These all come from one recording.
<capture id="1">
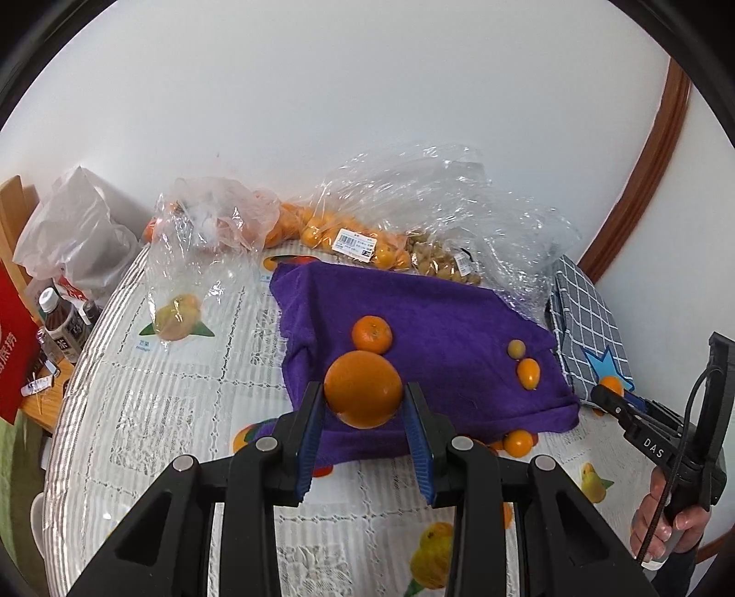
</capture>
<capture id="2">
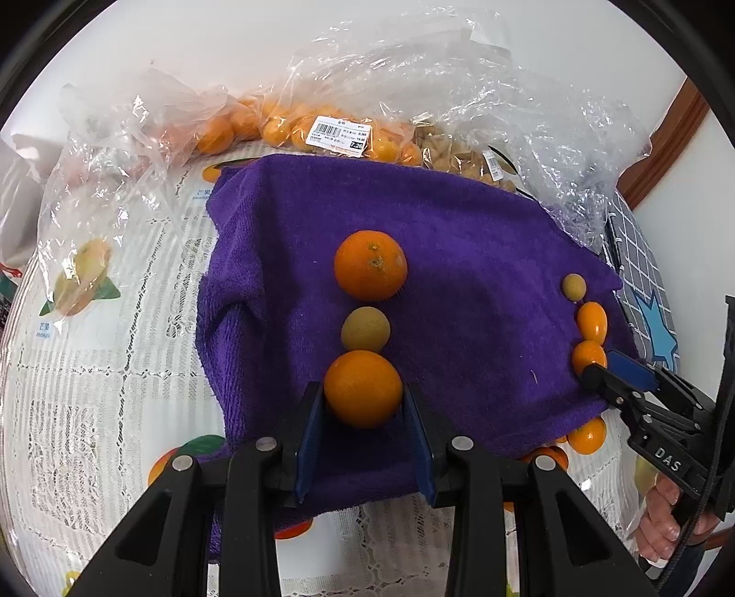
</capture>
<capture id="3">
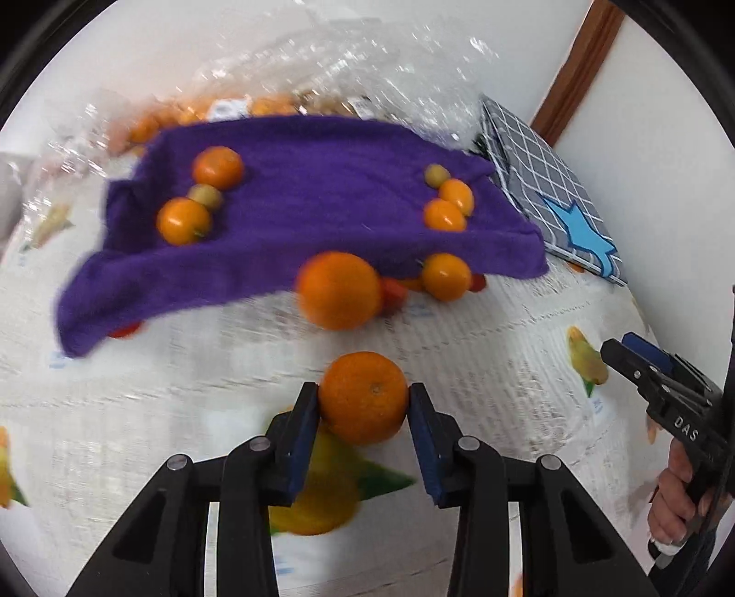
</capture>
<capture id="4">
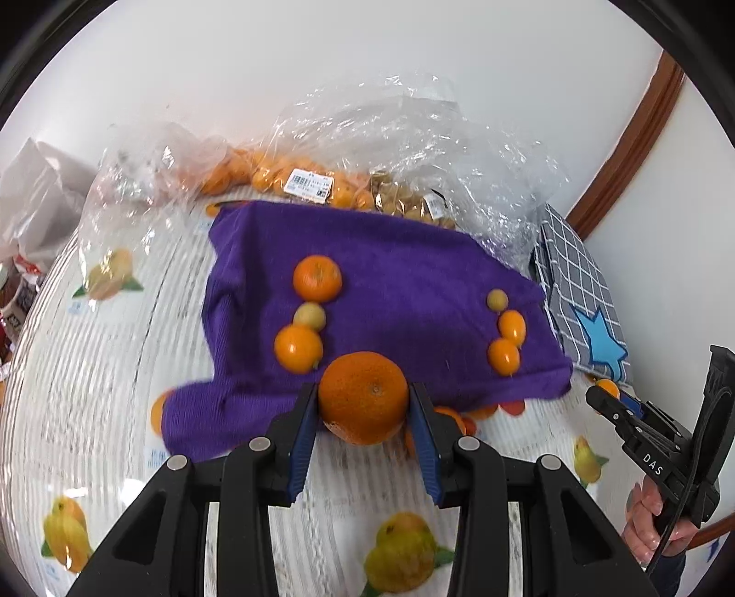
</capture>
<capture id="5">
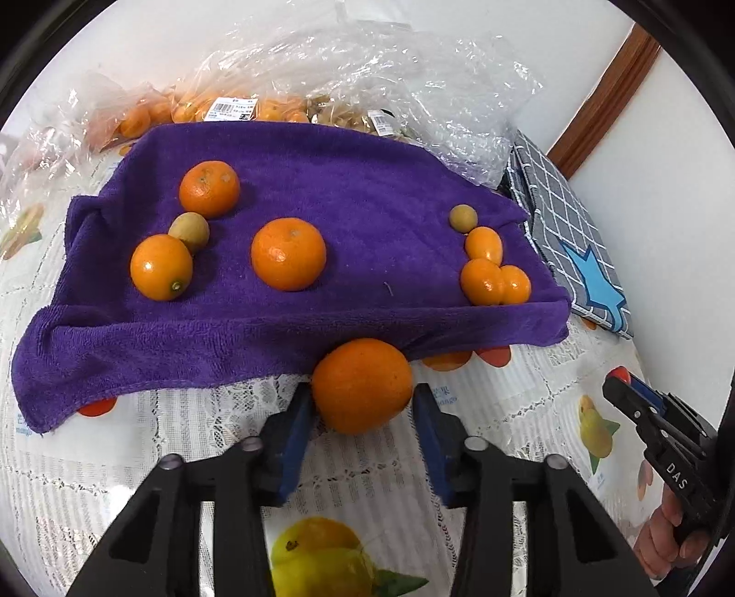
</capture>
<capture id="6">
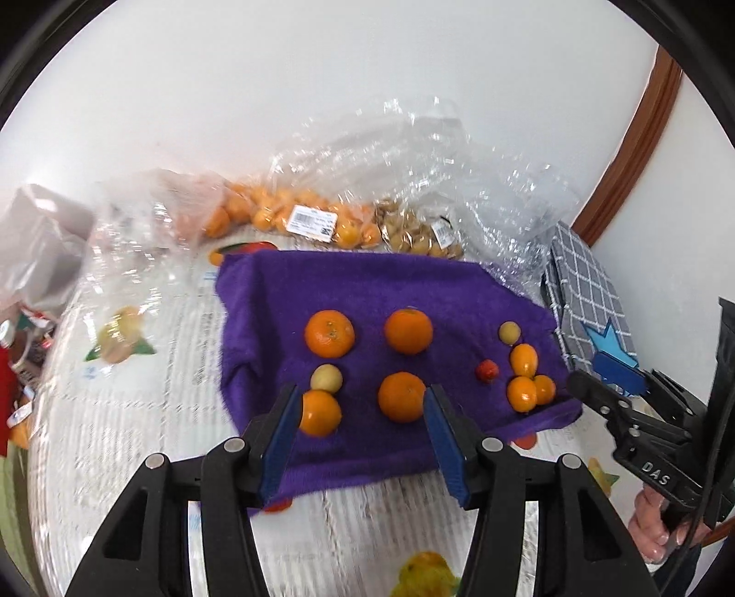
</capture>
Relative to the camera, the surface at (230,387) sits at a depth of 17.7 cm.
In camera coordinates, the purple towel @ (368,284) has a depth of 30.6 cm.
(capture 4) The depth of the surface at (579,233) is 54.1 cm.
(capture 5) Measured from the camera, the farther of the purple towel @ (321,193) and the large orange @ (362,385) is the purple towel.
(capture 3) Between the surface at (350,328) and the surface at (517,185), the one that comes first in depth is the surface at (350,328).
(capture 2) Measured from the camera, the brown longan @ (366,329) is 13.6 cm away.
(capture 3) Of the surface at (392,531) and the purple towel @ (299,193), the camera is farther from the purple towel @ (299,193).
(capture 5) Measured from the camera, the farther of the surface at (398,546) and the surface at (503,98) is the surface at (503,98).
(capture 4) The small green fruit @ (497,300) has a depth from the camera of 29.7 cm.
